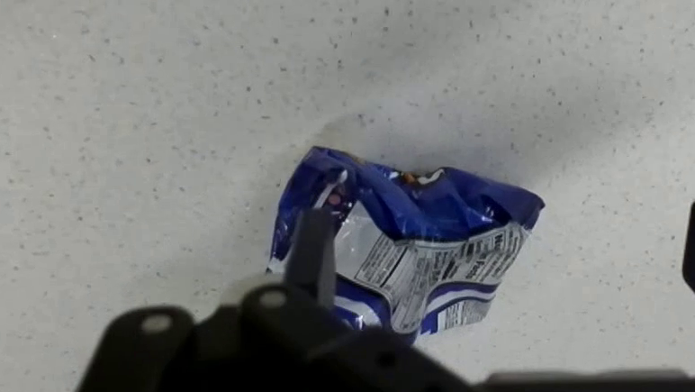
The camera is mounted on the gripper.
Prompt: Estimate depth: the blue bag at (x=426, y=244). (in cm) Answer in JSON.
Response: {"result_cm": 27.0}

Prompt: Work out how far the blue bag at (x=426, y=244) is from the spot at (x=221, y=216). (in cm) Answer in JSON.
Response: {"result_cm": 11.1}

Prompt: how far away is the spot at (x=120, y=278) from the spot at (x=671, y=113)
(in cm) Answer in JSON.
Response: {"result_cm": 28.4}

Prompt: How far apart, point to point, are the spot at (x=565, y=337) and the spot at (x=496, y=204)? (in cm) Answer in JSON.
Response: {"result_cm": 15.5}

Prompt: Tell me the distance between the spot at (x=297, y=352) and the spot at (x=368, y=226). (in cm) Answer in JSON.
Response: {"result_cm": 16.8}

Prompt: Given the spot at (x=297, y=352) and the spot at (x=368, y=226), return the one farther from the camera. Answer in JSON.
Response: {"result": "spot at (x=368, y=226)"}

